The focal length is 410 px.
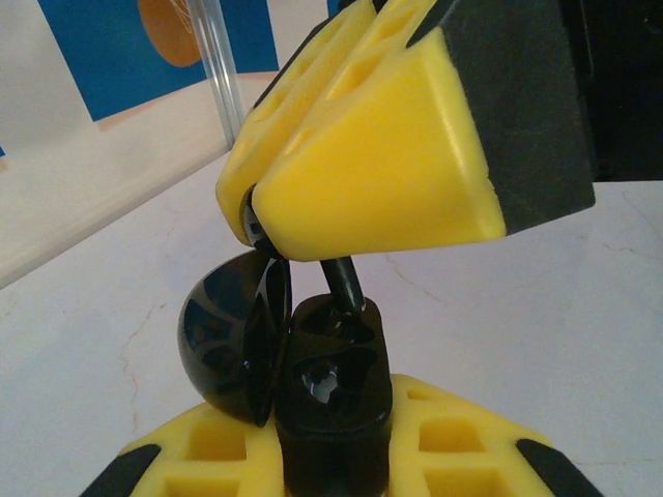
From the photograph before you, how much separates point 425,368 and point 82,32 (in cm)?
61.9

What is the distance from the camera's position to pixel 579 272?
0.365 m

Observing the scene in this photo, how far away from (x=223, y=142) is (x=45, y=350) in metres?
0.539

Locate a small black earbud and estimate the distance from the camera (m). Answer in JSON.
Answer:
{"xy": [342, 282], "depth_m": 0.085}

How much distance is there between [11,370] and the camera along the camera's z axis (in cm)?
35.9

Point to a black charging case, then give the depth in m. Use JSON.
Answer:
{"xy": [334, 388], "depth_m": 0.075}

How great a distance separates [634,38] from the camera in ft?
0.266

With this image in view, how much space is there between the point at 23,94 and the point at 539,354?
2.080 feet

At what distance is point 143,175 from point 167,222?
14.9 cm

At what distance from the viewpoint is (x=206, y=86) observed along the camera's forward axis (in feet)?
2.495

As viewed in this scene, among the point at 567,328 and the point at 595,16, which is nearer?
the point at 595,16

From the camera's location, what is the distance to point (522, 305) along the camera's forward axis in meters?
0.342

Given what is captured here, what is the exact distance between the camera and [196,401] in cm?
30.5

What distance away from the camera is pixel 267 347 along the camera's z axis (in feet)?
0.237

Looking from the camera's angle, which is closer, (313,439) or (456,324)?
(313,439)

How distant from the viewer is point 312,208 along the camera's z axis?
2.63 inches

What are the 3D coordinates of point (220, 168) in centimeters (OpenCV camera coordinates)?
(-19.7, -14.0, 71.6)

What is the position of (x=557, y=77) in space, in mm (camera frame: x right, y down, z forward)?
(39, -30, 71)

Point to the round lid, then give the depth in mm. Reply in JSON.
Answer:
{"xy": [223, 335], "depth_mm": 63}
